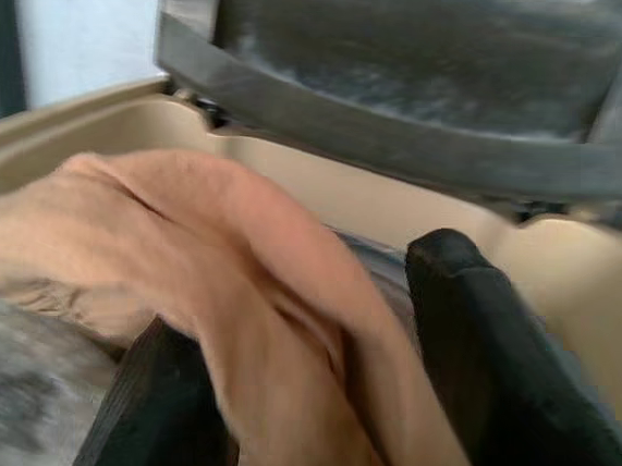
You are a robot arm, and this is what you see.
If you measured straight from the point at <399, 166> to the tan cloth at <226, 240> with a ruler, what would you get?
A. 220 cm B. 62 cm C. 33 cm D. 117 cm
C
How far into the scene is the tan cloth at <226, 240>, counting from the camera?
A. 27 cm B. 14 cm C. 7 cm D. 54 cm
C
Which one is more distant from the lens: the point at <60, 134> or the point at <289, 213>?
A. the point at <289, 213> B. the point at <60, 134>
B
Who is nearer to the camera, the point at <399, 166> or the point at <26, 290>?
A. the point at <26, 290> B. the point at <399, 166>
A
